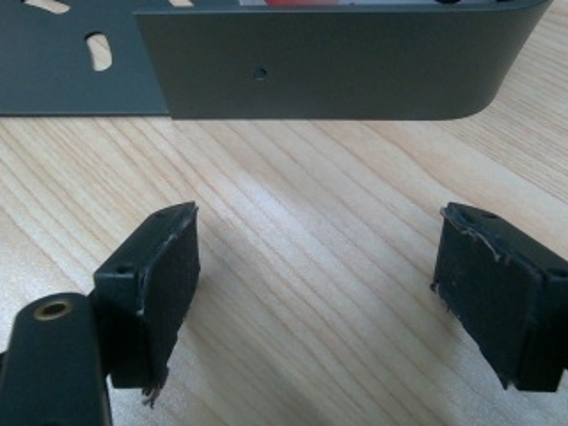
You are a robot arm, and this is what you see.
From this vantage point, how far off is the point at (x=178, y=322) in m?
Around 0.08 m.
does the point at (x=350, y=66) sit closer to the lens than the point at (x=194, y=258) does
Write 1 for yes and 0 for no.
0
Roughly how far is the point at (x=194, y=258) from the point at (x=350, y=66) in the actual scene in m?
Around 0.07 m.
Checking: how far is the point at (x=48, y=178) from my camera right now in m?
Around 0.12 m.
Estimate the camera's range to the point at (x=245, y=181). In m, please.
Around 0.12 m.
Distance of the point at (x=535, y=89) from the lens in m?
Around 0.14 m.
